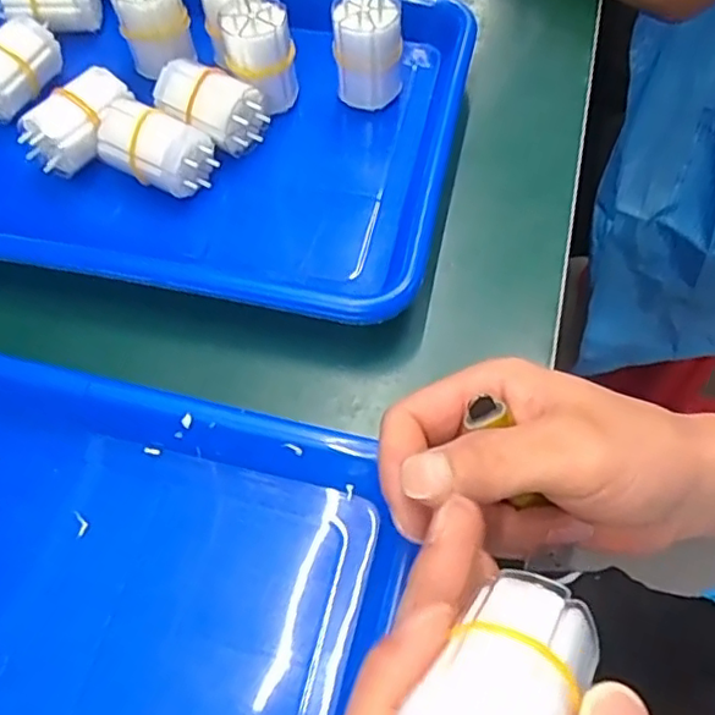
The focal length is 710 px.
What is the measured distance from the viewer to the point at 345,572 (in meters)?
0.308

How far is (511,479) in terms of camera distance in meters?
0.233

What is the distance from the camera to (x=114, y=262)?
1.177ft

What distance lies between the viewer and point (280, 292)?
13.59 inches

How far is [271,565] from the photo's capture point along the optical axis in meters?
0.311

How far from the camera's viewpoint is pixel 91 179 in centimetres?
42.5

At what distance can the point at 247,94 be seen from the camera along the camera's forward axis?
400 mm

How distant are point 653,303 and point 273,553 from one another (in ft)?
2.039

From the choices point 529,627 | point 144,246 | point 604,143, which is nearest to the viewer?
point 529,627

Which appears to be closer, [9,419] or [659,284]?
[9,419]

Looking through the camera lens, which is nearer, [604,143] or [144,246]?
[144,246]

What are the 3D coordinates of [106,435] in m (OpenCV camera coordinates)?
(-0.120, 0.038, 0.341)

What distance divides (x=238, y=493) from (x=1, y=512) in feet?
0.365

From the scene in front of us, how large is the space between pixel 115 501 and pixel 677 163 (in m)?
0.578

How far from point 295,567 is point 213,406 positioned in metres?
0.080

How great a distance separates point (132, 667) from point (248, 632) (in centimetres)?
4.9

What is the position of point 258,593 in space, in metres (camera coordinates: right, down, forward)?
(-0.043, 0.101, 0.305)

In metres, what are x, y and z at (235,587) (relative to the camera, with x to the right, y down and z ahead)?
(-0.053, 0.099, 0.307)

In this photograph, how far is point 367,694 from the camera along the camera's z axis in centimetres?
17.3

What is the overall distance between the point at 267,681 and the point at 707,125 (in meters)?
0.593

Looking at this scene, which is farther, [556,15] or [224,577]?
[556,15]

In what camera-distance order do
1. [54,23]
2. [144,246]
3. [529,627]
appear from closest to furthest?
1. [529,627]
2. [144,246]
3. [54,23]

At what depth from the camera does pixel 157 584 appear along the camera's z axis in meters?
0.308
